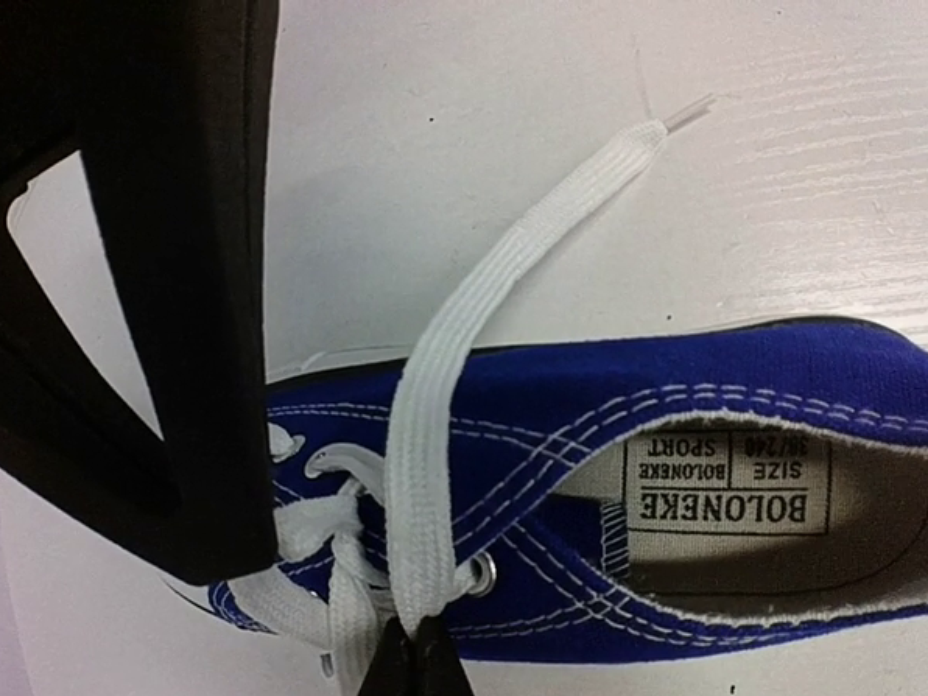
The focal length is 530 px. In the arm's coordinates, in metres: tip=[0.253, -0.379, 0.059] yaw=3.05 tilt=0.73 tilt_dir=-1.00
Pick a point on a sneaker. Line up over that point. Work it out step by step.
Sneaker: pixel (684, 390)
Going straight down, the gripper lands at: (520, 561)
Gap right in the picture ~ 0.047 m
Gap up in the picture ~ 0.045 m
Picture right, in the arm's axes = (cos(yaw), sin(yaw)) = (cos(3.05), sin(3.05)) = (-0.996, 0.091)
Picture up, in the arm's axes = (-sin(yaw), cos(yaw)) = (-0.091, -0.996)
Move = gap right * picture right + gap up * picture up = 0.047 * (-0.996, 0.091) + 0.045 * (-0.091, -0.996) = (-0.051, -0.041) m
Target = tip + move = (0.253, -0.379) + (-0.051, -0.041) = (0.202, -0.420) m
Length of the move = sqrt((-0.051)**2 + (-0.041)**2) = 0.065 m
Lined up already (within 0.02 m)? 0.065 >= 0.02, so no
